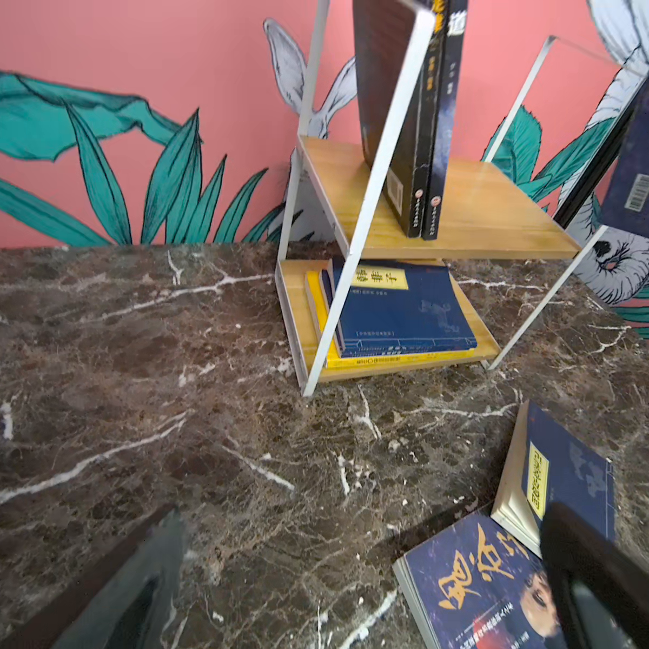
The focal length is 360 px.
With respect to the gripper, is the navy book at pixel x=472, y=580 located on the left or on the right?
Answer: Looks like right.
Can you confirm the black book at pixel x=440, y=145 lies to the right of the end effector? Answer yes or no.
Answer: yes
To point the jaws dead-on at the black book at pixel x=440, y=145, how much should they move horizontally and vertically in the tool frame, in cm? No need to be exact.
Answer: Move the gripper 7 centimetres right and 7 centimetres up.
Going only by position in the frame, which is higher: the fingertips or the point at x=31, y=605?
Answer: In the frame, the fingertips appear higher than the point at x=31, y=605.
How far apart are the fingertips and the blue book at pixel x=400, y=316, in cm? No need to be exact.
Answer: My estimate: 38 centimetres.
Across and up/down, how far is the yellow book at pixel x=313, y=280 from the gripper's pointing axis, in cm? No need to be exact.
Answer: You'd move 6 centimetres left and 10 centimetres down.
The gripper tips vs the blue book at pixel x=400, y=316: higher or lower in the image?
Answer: In the image, the gripper tips appear lower than the blue book at pixel x=400, y=316.
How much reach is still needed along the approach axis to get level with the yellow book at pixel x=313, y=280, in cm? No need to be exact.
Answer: 40 centimetres from the fingertips.
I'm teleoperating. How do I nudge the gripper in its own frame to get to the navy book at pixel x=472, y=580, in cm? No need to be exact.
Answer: The hand-frame displacement from the fingertips to the navy book at pixel x=472, y=580 is 11 centimetres right, 27 centimetres down and 13 centimetres forward.
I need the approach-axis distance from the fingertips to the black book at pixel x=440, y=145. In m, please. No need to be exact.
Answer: Still 0.24 metres.
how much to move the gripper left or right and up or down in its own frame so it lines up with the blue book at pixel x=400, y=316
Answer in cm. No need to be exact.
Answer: To center the blue book at pixel x=400, y=316 on the tool axis, the gripper moves 6 centimetres right and 13 centimetres down.
